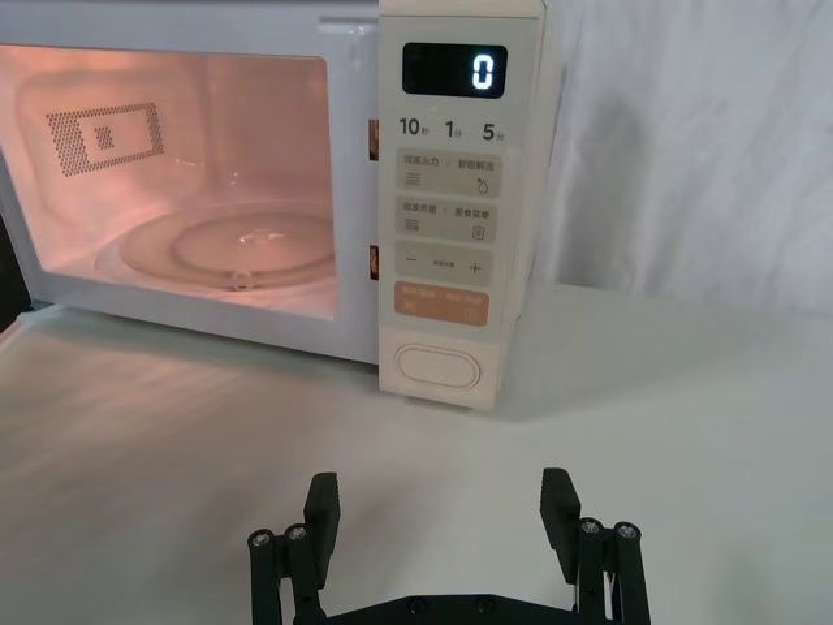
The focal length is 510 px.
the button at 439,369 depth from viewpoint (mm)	340
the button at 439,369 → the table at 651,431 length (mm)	155
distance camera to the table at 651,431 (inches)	13.9
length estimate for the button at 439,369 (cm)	5.7
